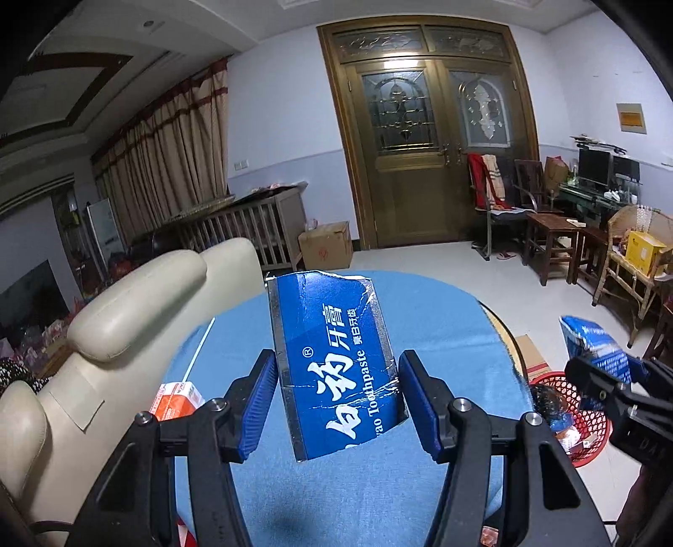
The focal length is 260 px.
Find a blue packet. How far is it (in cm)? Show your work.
Position in the image: (337, 369)
Endpoints: (278, 371), (390, 347)
Apparent size = sqrt((390 - 278)**2 + (371 - 347)**2) = 115 px
Physical size ~ 5.3 cm
Depth = focal length * physical size / apparent size = 260 * 5.3 / 115 = 12.0 cm
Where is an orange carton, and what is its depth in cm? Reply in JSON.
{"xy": [176, 399], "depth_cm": 38.2}
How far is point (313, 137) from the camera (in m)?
2.33
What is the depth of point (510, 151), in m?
2.04
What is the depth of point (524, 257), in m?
1.90
